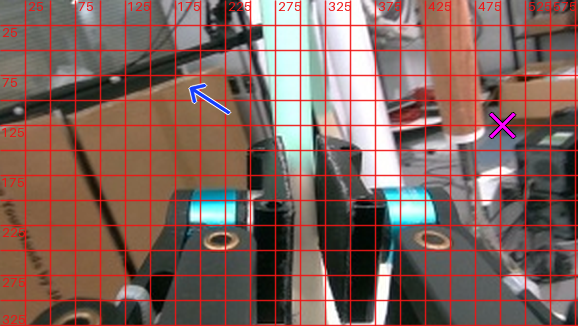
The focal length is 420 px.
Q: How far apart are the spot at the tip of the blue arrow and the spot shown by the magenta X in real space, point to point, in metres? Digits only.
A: 1.9
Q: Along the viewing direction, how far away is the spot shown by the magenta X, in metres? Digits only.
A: 2.7
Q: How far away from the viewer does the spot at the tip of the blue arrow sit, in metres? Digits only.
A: 2.0
